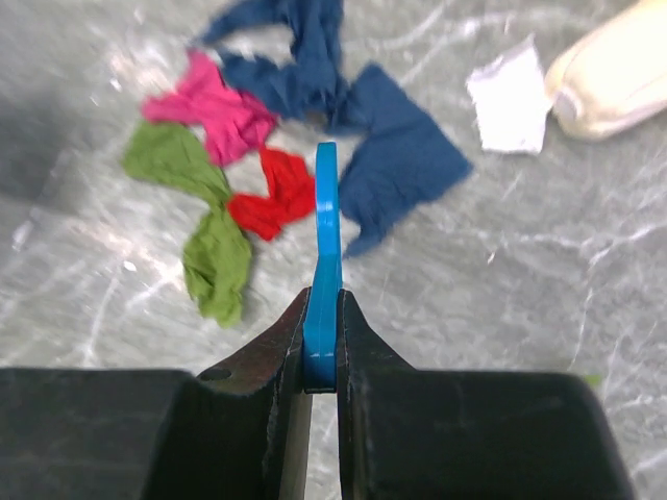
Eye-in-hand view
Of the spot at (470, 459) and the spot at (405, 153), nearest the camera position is the spot at (470, 459).
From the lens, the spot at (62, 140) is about 32 cm away.
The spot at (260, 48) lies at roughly 32 cm from the camera.
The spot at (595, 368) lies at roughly 35 cm from the camera.
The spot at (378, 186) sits 33 cm from the camera.
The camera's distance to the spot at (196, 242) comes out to 32 cm.
